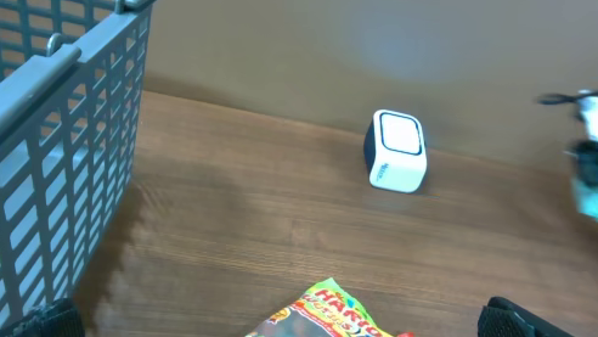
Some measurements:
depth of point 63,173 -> 10.4 in.
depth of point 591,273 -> 24.4 in.
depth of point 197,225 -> 19.7 in.
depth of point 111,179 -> 15.0 in.
